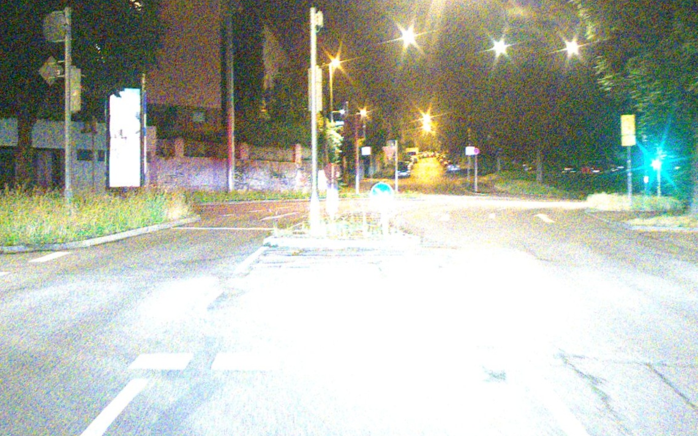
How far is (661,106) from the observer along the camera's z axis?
937 inches

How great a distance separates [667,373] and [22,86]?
1015 inches

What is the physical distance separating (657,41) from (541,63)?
4817cm

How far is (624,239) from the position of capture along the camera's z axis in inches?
799

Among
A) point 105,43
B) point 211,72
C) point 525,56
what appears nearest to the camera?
point 105,43

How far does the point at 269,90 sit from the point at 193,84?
21.3 feet

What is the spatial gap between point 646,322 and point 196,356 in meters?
4.46

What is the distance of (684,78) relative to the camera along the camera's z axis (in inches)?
883

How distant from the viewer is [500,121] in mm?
72527

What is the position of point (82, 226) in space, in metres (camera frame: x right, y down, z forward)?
(-4.81, 0.13, 18.28)

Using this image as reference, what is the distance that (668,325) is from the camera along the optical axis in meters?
9.33

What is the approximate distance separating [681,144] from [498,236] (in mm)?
5784

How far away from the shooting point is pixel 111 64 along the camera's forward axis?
30.6m

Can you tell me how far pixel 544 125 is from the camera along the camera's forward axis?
71796mm

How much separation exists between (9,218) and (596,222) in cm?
1533

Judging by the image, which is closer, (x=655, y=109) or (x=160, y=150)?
(x=655, y=109)

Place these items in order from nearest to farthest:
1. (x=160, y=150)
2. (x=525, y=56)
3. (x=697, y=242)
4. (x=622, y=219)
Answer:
1. (x=697, y=242)
2. (x=622, y=219)
3. (x=160, y=150)
4. (x=525, y=56)

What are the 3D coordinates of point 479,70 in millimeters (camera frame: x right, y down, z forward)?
(10059, -10866, 75638)

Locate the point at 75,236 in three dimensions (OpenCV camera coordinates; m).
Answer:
(-4.85, 0.31, 17.99)

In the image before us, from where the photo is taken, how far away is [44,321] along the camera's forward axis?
983 centimetres

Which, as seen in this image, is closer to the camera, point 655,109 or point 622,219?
point 655,109

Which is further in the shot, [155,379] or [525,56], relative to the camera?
[525,56]

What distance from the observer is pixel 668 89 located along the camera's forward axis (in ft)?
76.9
